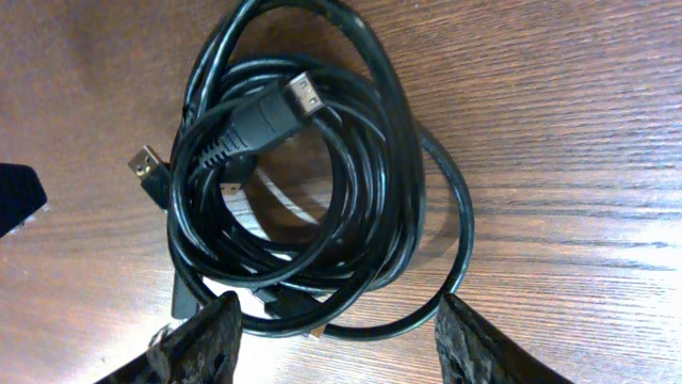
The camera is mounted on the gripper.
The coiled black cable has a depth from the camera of 5 in.
